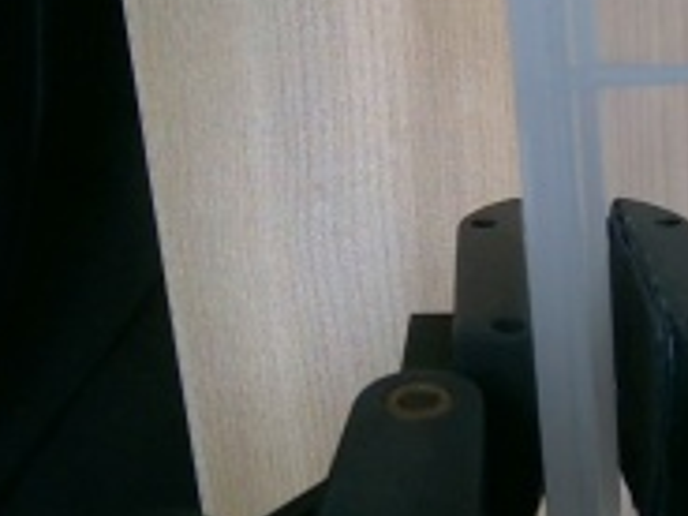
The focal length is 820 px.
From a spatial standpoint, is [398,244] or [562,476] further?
[398,244]

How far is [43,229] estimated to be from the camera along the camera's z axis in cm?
22.3

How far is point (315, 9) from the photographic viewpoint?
0.157 meters

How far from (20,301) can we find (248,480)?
8.4 cm

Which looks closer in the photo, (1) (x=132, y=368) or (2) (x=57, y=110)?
(2) (x=57, y=110)

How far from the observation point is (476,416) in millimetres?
65

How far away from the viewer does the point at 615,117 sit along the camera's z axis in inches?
5.81

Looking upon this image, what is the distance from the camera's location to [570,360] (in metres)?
0.064

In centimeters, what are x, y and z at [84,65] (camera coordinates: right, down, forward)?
(-6.2, -4.7, 21.0)

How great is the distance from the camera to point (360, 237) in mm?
166

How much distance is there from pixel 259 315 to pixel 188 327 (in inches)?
0.62

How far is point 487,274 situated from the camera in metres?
0.084

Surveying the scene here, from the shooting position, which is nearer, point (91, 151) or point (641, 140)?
point (641, 140)

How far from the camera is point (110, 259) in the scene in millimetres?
236

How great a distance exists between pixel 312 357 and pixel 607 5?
0.092 metres

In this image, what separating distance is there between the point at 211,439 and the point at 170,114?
7.0 cm

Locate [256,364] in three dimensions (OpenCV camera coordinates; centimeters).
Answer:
(-1.7, 2.2, 17.9)

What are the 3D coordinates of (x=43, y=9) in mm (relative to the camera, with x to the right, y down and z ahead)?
(-68, -58, 200)

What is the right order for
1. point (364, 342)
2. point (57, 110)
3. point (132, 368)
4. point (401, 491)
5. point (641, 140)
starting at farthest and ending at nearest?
point (132, 368) → point (57, 110) → point (364, 342) → point (641, 140) → point (401, 491)

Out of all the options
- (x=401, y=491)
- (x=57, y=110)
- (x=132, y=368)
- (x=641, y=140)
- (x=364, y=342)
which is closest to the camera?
(x=401, y=491)

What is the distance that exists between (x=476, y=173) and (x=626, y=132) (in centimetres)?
3.0

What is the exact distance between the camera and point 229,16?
0.531 ft
